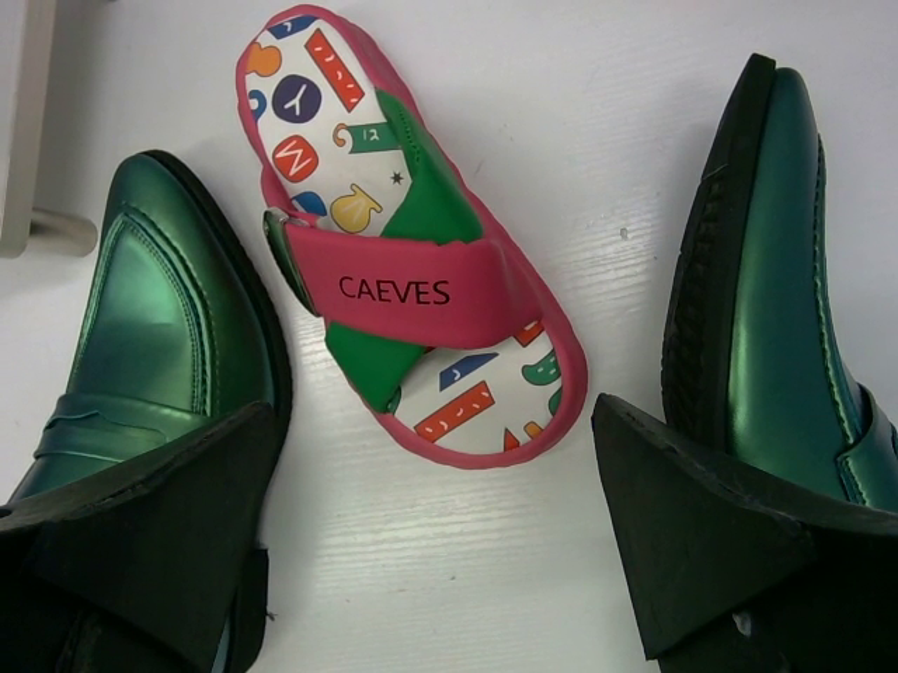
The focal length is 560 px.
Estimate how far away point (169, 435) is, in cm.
25.8
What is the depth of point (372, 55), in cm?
27.9
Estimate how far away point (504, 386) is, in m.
0.26
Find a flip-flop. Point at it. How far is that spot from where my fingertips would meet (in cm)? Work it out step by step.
Where the fingertips would meet: at (432, 412), depth ≈ 14.9 cm
Flip-flop: at (451, 335), depth ≈ 21.4 cm
Forward = object depth - fingertip depth = 21.4 - 14.9 = 6.5 cm
Right of the fingertips ≈ 0.5 cm
Down from the fingertips ≈ -2.1 cm
Total distance = sqrt(forward^2 + right^2 + down^2) = sqrt(6.5^2 + 0.5^2 + (-2.1)^2) = 6.8 cm
